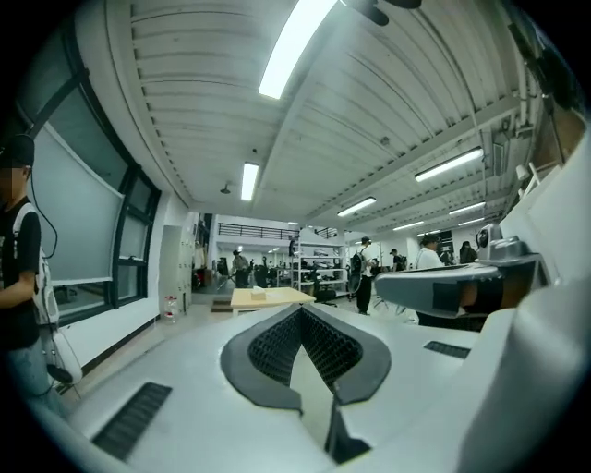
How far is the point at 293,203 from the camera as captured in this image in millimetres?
3759

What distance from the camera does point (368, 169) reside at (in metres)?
2.240

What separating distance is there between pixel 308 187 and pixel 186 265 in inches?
125.06

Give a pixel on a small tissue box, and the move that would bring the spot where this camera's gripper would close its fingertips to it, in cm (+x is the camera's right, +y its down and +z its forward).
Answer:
(259, 294), offset (-46.1, 62.5, 141.9)

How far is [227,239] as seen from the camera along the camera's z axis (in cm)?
565.8

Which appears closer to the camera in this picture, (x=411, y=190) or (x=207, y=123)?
(x=207, y=123)

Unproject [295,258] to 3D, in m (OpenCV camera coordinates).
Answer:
(-0.062, 0.731, 4.583)

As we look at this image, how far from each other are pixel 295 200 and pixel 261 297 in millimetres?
2658

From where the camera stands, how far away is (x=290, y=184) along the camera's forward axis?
282.0 cm

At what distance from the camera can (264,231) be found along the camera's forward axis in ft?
20.428

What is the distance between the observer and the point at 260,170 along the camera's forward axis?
2.340m

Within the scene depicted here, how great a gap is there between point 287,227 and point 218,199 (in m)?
3.580

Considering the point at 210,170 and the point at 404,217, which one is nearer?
the point at 210,170

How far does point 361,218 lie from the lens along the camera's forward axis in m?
4.761

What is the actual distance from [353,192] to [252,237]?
4601mm

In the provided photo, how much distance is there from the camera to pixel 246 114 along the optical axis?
4.097 ft

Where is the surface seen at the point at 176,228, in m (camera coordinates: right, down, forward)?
(-2.320, -0.145, 2.187)
